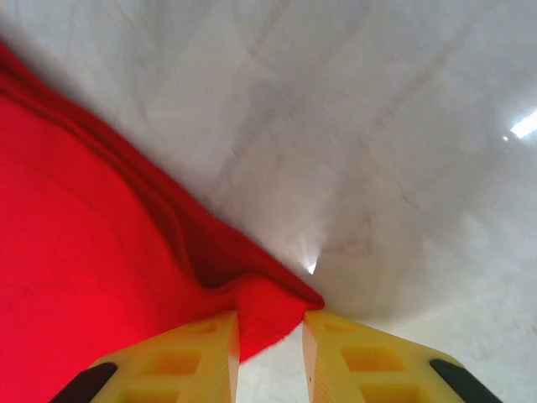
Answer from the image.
1. Relative to the gripper, is the red t-shirt at pixel (84, 252) on the right?
nope
2. Should the robot shift its gripper right or left to close the space between the gripper and the bright glare at pixel (524, 126)?
right
3. To place the red t-shirt at pixel (84, 252) at the bright glare at pixel (524, 126), would a person move it down or up in the picture?
up
4. Depth relative to the camera, the red t-shirt at pixel (84, 252) vs the bright glare at pixel (524, 126): closer or farther?
farther
